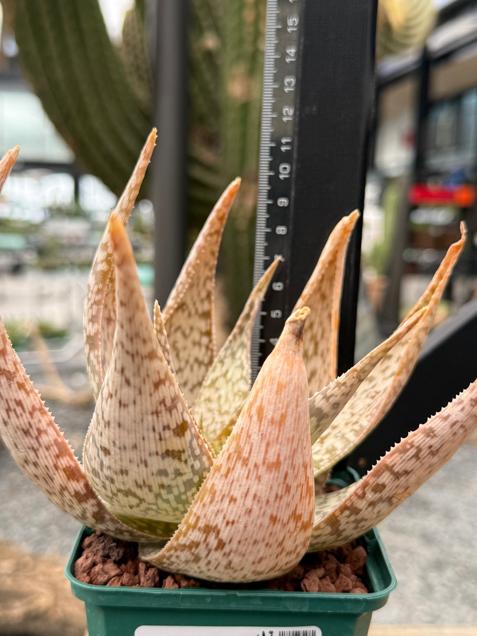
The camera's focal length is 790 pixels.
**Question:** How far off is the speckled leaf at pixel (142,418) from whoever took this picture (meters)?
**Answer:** It's 0.230 m away.

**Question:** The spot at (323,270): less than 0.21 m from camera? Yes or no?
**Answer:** No.

